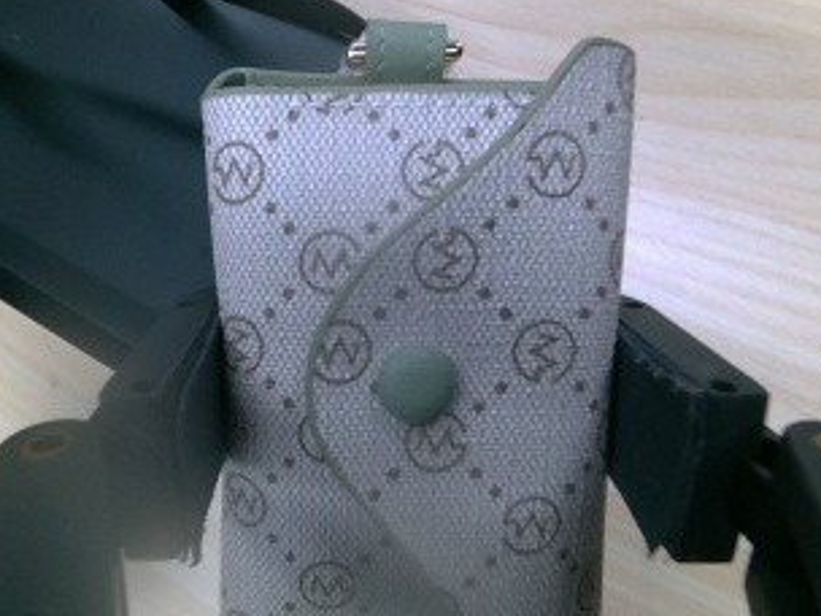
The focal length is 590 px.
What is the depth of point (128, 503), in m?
0.07
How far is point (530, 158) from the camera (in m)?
0.07
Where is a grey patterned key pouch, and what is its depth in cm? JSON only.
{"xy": [417, 190], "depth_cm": 7.4}
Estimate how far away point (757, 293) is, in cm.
18.3
